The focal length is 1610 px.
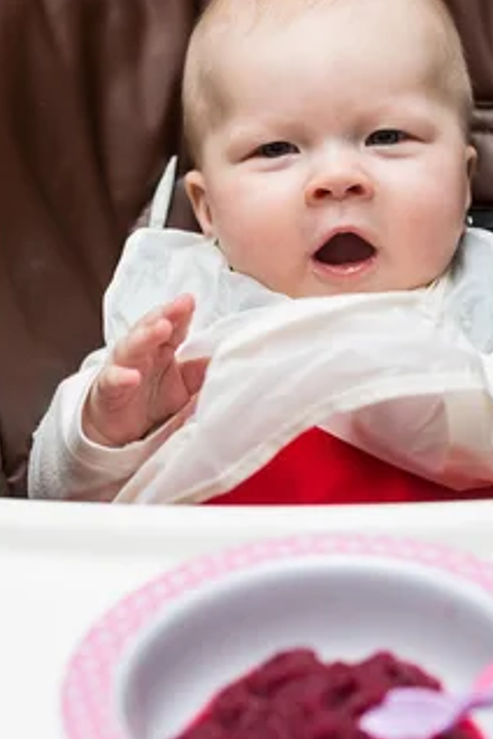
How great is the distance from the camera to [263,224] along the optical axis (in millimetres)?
1029

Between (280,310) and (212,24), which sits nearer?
(280,310)

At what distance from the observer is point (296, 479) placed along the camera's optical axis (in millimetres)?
990

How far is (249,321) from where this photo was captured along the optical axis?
95cm

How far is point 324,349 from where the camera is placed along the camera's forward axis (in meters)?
0.92

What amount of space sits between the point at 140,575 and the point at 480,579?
0.20 meters

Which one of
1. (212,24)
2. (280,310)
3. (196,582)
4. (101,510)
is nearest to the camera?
(196,582)

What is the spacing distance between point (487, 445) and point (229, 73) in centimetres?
32

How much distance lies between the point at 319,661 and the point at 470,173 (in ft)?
2.11

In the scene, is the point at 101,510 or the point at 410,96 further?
the point at 410,96

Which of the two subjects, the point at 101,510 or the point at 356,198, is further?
the point at 356,198

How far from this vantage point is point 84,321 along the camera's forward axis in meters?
1.14

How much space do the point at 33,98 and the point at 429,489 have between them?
1.33 ft

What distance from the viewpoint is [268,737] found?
1.79 feet

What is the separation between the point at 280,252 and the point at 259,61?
13 cm

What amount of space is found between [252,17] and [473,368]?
1.01 feet

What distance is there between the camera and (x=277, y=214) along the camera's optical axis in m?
1.02

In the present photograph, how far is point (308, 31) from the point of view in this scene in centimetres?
104

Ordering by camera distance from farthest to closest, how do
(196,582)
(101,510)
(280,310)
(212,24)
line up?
(212,24) > (280,310) > (101,510) > (196,582)

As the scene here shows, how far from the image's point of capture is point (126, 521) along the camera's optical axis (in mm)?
756

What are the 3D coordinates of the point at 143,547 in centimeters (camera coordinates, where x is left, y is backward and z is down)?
(5, -75, 8)

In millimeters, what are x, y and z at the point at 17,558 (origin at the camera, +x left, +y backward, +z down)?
(106, -750, 88)

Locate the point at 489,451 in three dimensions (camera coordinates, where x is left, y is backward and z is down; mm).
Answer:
(-140, -928, 48)
